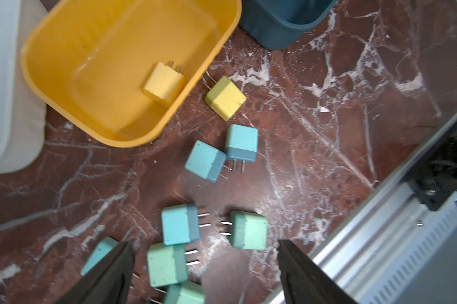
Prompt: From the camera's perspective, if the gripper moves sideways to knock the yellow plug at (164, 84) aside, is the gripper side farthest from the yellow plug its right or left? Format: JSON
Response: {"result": "right"}

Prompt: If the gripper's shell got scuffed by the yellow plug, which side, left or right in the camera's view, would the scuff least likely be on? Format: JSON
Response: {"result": "right"}

